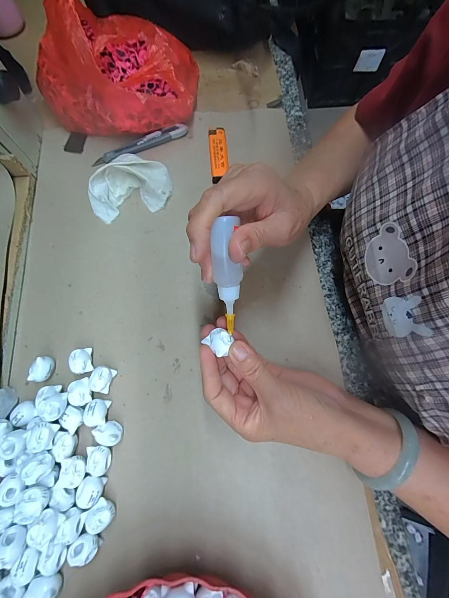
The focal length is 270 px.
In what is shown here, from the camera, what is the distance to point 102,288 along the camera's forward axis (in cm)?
32.3

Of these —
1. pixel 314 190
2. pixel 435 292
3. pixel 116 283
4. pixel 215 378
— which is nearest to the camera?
pixel 435 292

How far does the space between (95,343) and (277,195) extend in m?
0.247

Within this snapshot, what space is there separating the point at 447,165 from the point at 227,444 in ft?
0.964

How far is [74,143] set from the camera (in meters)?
0.383

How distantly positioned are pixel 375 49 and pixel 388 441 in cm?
164.3

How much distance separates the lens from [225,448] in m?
0.269

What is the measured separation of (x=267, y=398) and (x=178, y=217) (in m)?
0.244

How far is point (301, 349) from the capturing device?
286mm

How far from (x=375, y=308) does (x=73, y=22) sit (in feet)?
1.312

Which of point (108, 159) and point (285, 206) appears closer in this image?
point (285, 206)

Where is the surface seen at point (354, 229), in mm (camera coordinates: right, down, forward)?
(124, -66, 257)

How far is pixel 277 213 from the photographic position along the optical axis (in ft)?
0.684

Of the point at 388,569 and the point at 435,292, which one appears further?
the point at 388,569

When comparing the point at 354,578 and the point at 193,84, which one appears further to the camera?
the point at 193,84

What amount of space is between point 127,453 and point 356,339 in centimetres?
27.3

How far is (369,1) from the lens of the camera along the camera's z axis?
106.9 cm

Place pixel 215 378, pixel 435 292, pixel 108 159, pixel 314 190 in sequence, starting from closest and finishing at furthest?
pixel 435 292, pixel 215 378, pixel 314 190, pixel 108 159

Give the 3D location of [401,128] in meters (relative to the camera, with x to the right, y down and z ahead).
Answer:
(0.148, -0.142, 0.226)

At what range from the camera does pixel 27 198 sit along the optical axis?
1.133 ft

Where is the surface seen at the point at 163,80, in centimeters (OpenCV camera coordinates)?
(-7.9, -28.0, 34.6)

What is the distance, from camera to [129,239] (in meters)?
0.339

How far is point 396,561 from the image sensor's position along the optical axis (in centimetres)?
24.9
